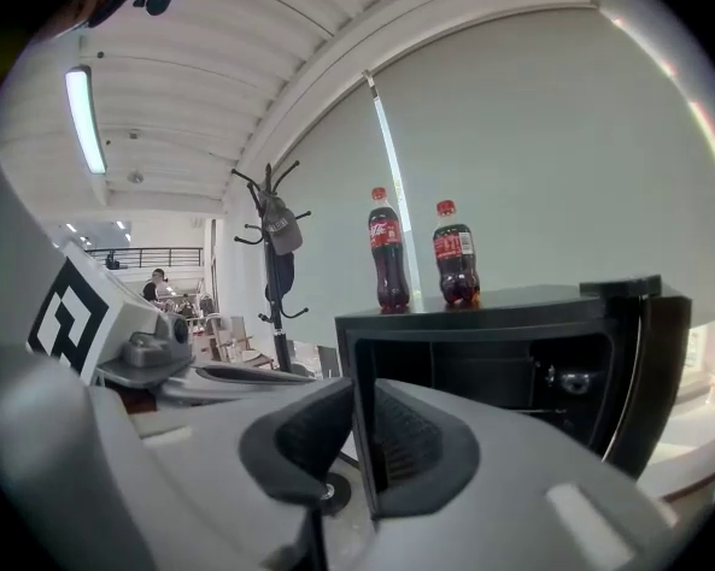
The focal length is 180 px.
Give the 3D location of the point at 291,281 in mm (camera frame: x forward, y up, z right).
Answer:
(774, 19, -291)

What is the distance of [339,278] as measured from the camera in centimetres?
110.5

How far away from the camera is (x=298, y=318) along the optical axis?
1419 mm

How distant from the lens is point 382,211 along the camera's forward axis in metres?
0.33

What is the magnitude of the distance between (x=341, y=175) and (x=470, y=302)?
1.15m

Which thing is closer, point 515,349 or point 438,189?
point 515,349

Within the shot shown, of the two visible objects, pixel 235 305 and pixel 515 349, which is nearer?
pixel 515 349

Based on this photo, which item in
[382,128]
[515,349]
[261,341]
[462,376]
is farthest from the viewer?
[261,341]

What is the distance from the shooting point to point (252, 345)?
6.495 feet

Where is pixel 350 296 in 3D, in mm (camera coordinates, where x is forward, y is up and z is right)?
(1056, -67, -42)

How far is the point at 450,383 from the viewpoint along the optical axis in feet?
1.50

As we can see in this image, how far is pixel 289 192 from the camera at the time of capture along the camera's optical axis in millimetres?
1493

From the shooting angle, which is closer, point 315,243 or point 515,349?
point 515,349

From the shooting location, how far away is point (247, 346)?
170.2 centimetres

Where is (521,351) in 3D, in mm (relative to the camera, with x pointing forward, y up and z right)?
(342, -164, 409)

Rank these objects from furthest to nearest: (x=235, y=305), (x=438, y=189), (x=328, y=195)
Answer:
(x=235, y=305)
(x=328, y=195)
(x=438, y=189)

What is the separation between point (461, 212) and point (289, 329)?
59.28 inches

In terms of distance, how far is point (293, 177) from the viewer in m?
1.45

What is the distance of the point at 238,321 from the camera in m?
2.20

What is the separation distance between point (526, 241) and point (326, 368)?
4.781ft

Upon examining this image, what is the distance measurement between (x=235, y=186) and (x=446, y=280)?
117.23 inches

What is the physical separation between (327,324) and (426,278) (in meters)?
0.73

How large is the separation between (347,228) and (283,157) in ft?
4.22
